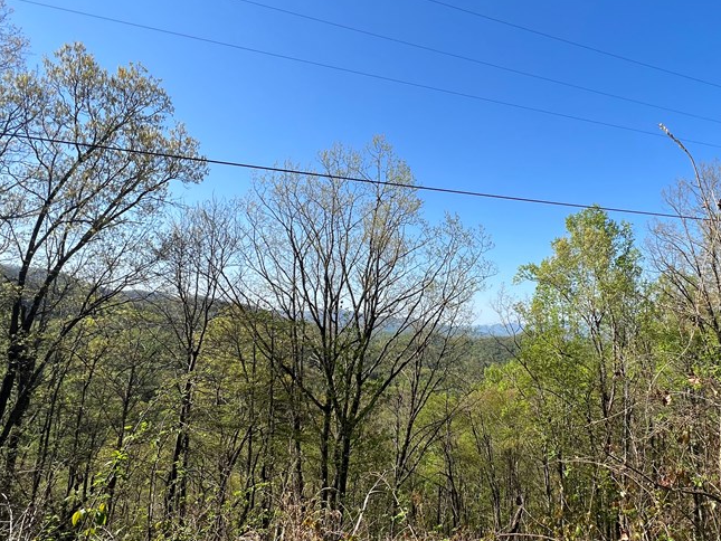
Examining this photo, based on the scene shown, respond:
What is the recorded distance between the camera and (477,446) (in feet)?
64.0

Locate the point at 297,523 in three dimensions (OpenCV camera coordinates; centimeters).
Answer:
(-71, 309, 501)

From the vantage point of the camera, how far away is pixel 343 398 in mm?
13123

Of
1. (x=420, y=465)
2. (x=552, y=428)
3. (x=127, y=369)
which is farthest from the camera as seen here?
(x=420, y=465)

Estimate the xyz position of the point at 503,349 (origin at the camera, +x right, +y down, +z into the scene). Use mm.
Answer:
(5289, 2950, 14767)

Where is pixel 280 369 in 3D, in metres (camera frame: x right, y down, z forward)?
(-2.34, 3.17, 13.34)

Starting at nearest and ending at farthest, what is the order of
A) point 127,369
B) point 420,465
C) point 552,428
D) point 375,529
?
point 375,529
point 552,428
point 127,369
point 420,465

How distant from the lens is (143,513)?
11.0 meters

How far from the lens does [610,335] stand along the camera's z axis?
11.0 m

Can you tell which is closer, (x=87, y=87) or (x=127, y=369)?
(x=87, y=87)

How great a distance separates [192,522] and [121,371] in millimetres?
12460

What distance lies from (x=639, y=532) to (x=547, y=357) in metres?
9.24

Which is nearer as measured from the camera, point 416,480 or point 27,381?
point 27,381

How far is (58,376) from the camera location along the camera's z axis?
13.7m

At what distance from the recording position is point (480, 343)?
16.9m

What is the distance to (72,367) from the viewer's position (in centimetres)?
1446

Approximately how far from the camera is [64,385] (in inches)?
625

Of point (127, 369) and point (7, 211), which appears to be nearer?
point (7, 211)

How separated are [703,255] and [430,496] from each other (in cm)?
2043

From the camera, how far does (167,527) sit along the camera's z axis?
200 inches

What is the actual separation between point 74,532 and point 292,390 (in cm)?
889

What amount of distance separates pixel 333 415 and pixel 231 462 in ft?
13.7

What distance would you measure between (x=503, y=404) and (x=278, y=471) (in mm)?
9190
